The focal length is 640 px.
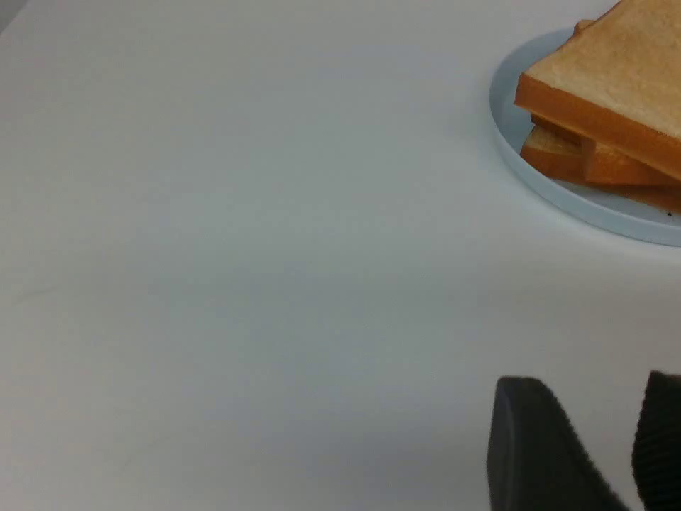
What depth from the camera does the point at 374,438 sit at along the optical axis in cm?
23.2

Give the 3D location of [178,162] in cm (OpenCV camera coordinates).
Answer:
(-8.6, -4.9, 34.0)

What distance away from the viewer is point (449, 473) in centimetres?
22.2

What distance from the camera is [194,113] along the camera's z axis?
1.213 ft

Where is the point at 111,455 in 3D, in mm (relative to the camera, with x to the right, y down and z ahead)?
(-82, 71, 228)

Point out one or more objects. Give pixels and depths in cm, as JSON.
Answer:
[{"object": "pale blue plate", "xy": [510, 135], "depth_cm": 35.1}]

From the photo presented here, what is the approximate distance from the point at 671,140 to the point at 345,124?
16.6 cm

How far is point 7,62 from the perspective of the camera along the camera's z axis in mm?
408

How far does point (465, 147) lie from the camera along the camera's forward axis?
34.6 centimetres

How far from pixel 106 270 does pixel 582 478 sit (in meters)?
0.24

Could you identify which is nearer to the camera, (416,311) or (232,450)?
(232,450)

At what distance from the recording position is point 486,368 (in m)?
0.25

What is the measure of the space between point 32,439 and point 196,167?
0.520ft

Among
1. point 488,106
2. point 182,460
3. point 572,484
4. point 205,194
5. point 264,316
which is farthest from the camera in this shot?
point 488,106

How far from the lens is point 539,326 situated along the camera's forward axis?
0.27 metres

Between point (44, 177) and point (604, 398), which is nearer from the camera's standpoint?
point (604, 398)

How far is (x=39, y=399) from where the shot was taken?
244 millimetres

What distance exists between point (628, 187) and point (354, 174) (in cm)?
13.7
